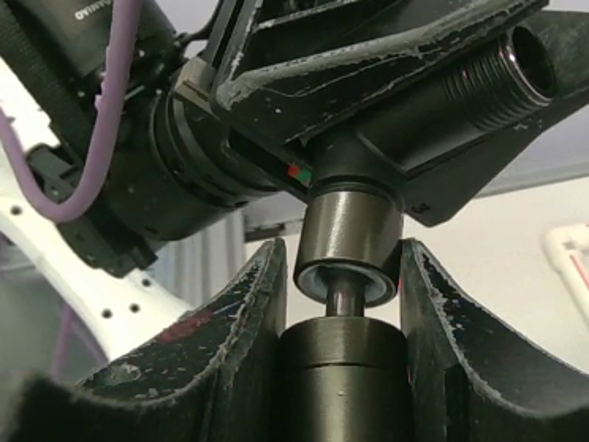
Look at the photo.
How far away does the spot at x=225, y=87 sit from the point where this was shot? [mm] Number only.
148
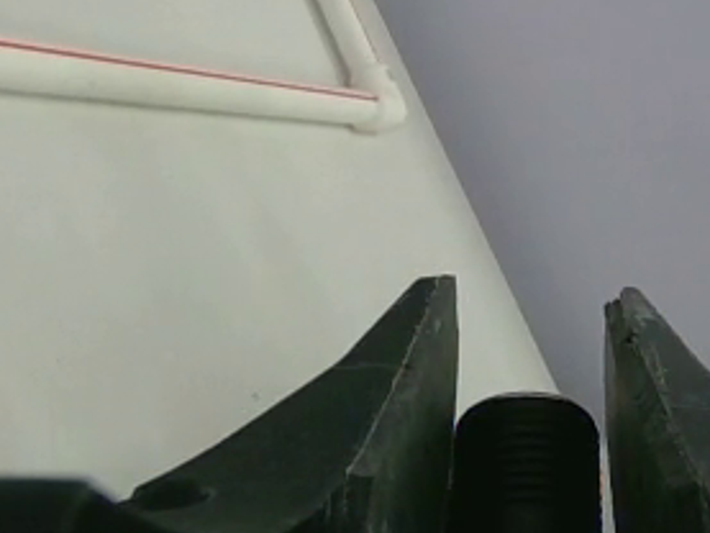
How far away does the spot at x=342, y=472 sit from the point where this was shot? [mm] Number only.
83
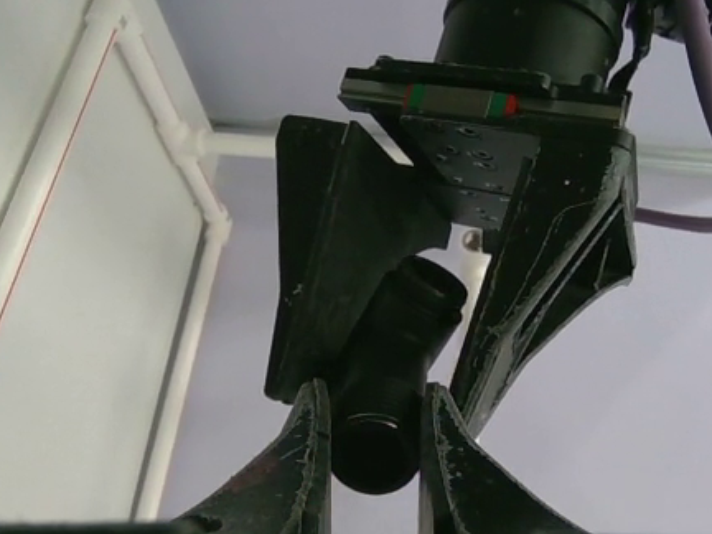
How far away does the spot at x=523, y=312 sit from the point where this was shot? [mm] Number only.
150
